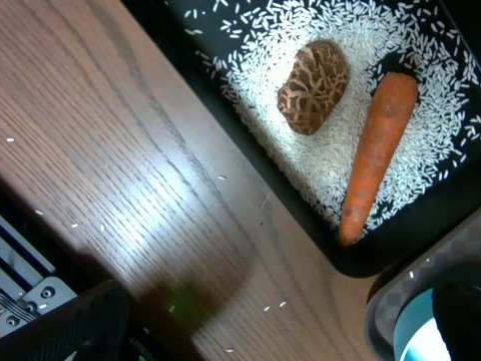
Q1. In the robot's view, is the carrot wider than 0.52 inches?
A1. yes

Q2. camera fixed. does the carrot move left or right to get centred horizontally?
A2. left

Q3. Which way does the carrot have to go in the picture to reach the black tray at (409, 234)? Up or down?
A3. down

